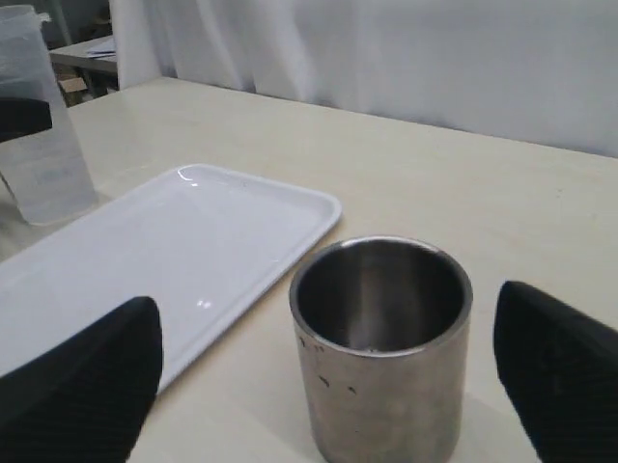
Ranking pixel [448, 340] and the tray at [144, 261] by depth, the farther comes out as the tray at [144, 261].
